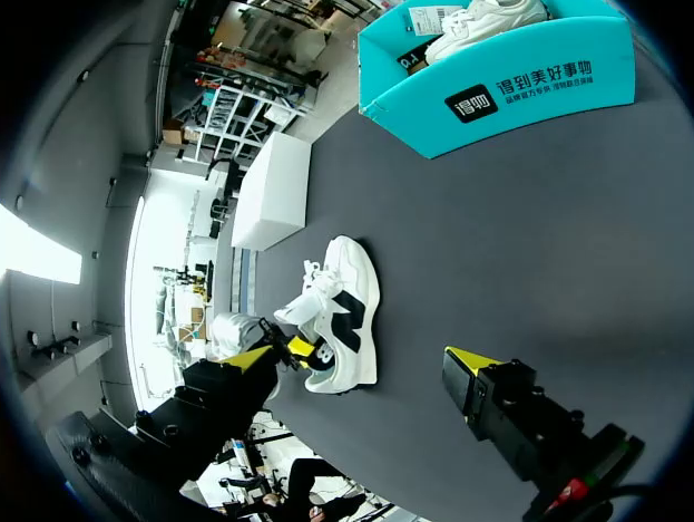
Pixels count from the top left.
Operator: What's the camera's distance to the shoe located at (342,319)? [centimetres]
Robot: Estimated at 37.6 cm.
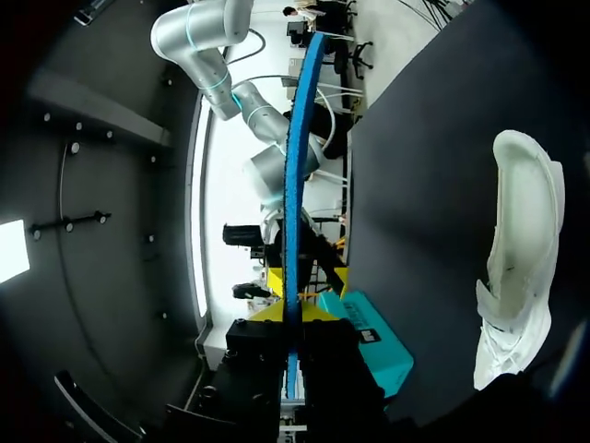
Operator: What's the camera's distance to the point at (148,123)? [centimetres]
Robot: Estimated at 185.4 cm.
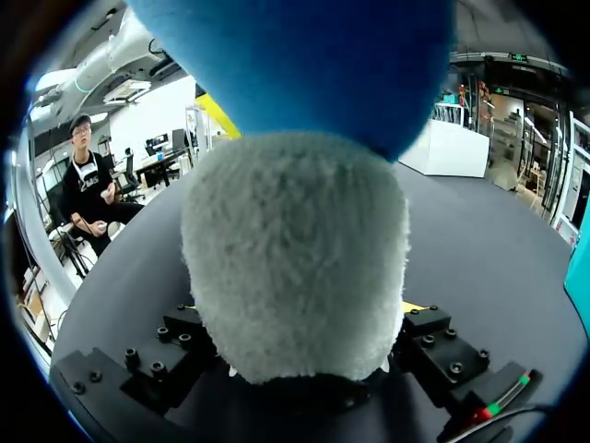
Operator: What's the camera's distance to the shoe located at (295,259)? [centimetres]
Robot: Estimated at 4.2 cm.
